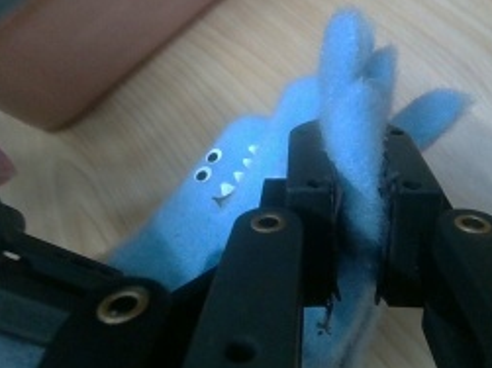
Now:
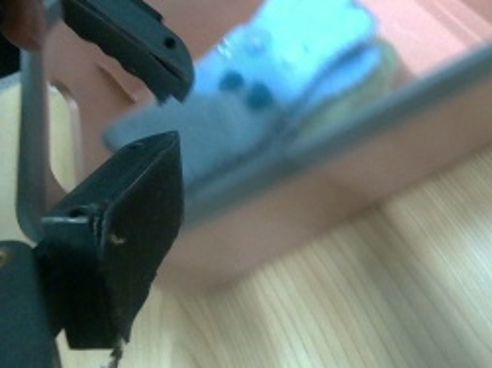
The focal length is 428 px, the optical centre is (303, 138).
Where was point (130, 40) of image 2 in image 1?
moved
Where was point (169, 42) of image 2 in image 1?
moved
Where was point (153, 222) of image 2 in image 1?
on the gripper
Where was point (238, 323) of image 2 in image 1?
[104, 131]
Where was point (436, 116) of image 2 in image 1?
out of view
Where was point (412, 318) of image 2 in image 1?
[230, 78]
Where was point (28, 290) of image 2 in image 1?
on the gripper
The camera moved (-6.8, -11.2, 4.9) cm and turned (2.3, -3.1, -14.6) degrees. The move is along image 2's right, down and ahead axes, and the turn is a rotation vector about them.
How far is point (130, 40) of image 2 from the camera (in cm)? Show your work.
Same point in image 1: it moved, so can't triangulate
Depth by eye ≈ 11.0 cm
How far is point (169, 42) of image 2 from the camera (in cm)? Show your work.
Same point in image 1: it moved, so can't triangulate
Depth by eye ≈ 11.4 cm
